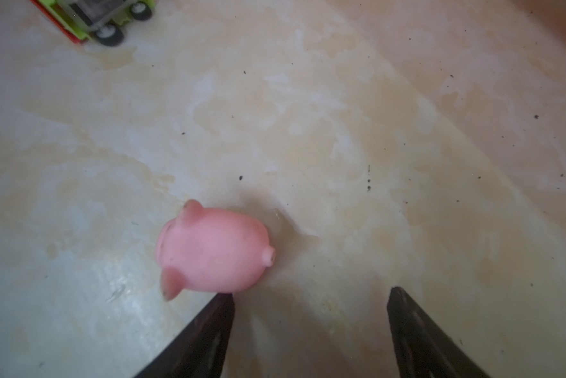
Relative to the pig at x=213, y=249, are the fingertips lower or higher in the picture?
lower

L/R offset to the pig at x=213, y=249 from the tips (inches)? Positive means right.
-1.4

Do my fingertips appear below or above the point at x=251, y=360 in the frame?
above

